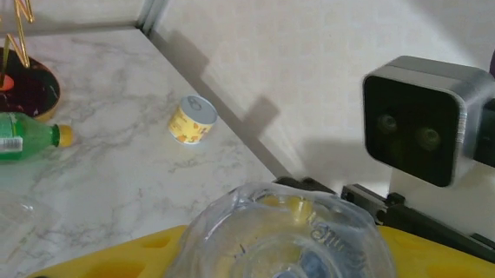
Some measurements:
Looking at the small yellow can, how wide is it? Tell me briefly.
Width-wise, the small yellow can comes in at 6.8 cm.

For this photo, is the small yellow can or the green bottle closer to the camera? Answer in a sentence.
Between the small yellow can and the green bottle, the one closer to the camera is the green bottle.

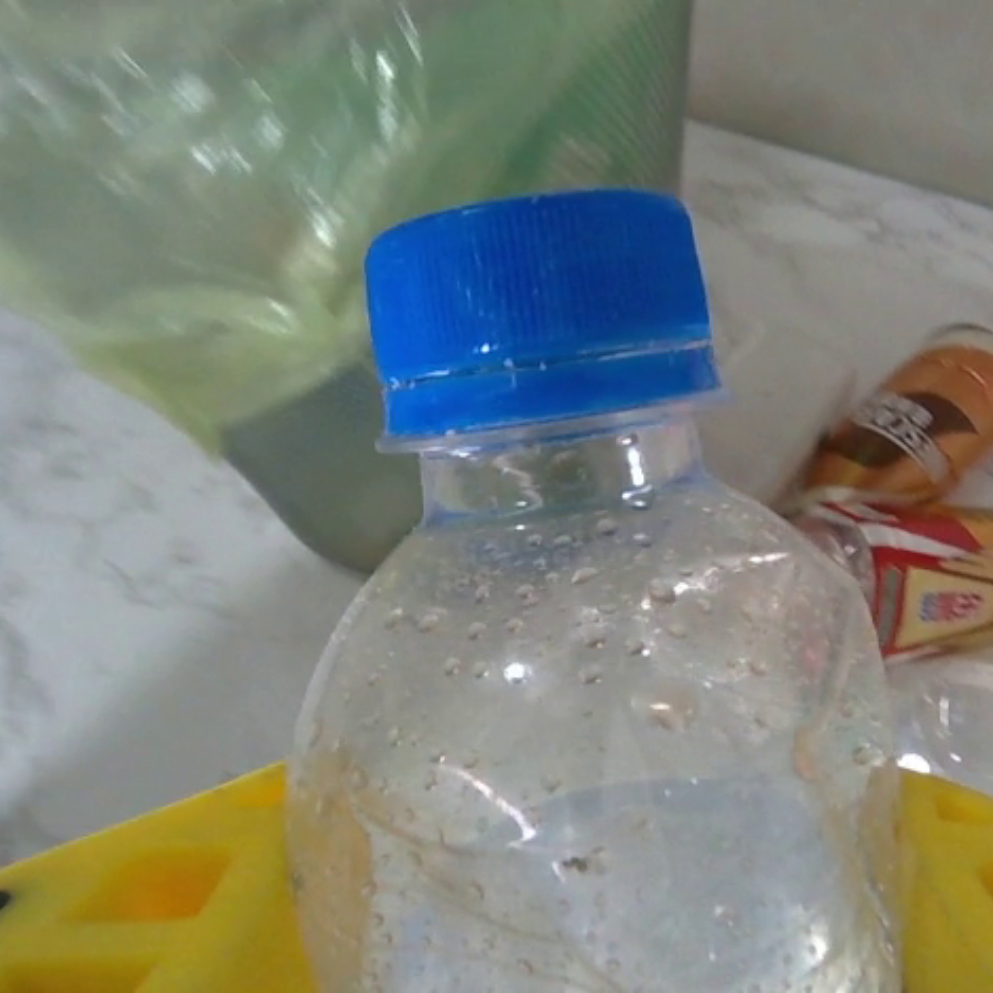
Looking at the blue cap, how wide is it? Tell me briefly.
Width-wise, the blue cap comes in at 1.8 cm.

